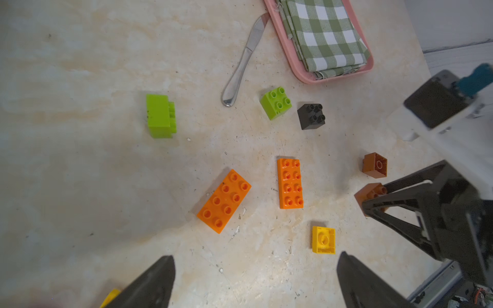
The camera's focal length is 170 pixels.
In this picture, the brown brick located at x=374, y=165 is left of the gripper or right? Right.
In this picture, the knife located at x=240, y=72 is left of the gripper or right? Left.
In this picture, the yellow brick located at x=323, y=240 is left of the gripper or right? Right.
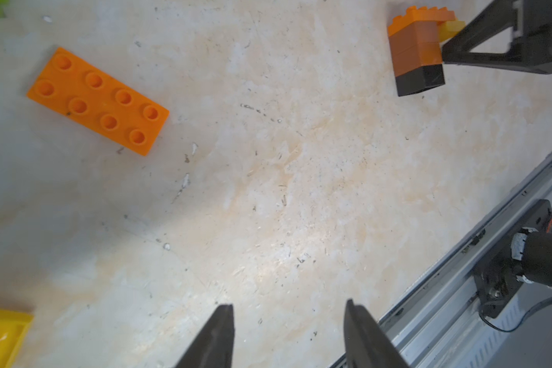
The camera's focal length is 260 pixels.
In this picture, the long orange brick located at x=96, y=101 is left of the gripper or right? Left.
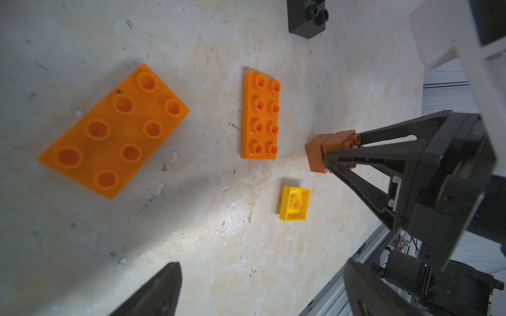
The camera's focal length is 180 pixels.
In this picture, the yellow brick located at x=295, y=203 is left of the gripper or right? Right.
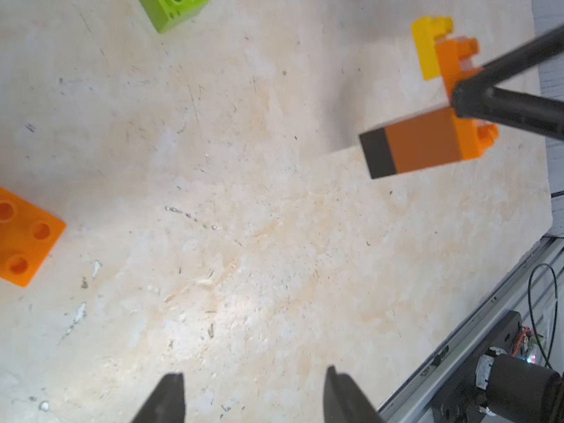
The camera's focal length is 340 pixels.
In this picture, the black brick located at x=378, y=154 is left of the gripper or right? Right.
